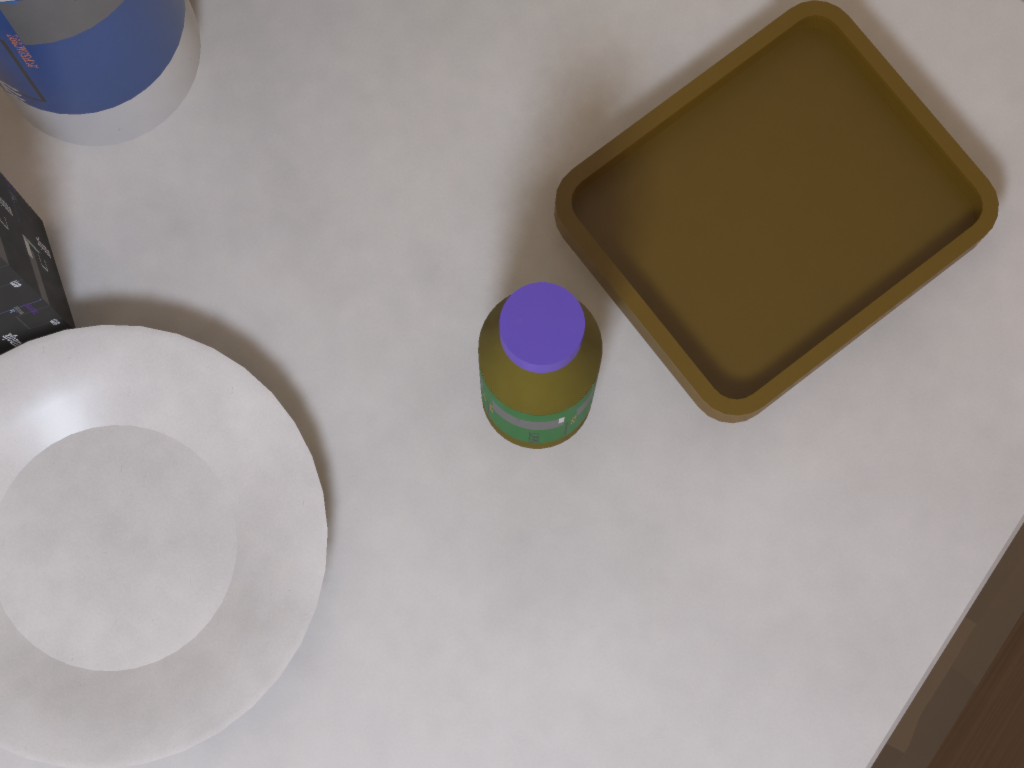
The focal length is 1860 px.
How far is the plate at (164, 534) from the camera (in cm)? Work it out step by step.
True size ≈ 17.0 cm
Edge pixels: (164, 331), (164, 756)
Size in pixels = 756 − 331 = 425 px
Distance = focal length × true size / size in pixels = 1860 × 17.0 / 425 = 74.4 cm
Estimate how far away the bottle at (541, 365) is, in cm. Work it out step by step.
True size ≈ 4.4 cm
Edge pixels: (479, 365), (599, 365)
Size in pixels = 599 − 479 = 120 px
Distance = focal length × true size / size in pixels = 1860 × 4.4 / 120 = 68.2 cm
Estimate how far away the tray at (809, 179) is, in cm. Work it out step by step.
True size ≈ 15.6 cm
Edge pixels: (628, 319), (917, 97)
Size in pixels = √((917 − 628)² + (319 − 97)²) = 364 px
Distance = focal length × true size / size in pixels = 1860 × 15.6 / 364 = 79.7 cm
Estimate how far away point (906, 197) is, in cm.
79.2
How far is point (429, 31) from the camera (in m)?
0.810
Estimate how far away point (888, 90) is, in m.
0.791
